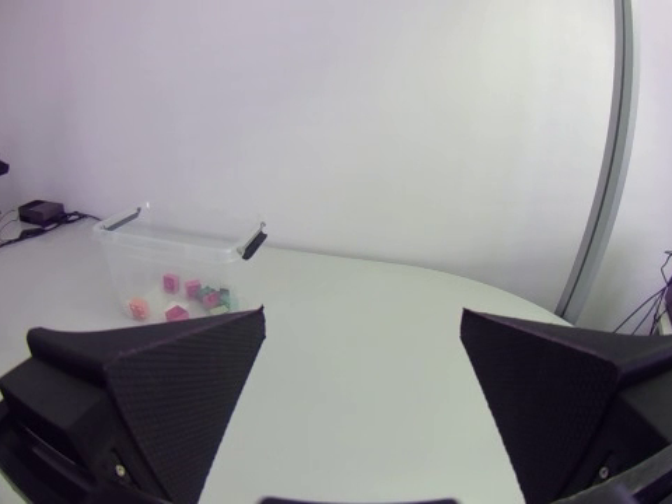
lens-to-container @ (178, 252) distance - 40.2 cm
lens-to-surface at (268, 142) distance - 78.2 cm
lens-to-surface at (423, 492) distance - 27.7 cm
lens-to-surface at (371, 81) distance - 70.2 cm
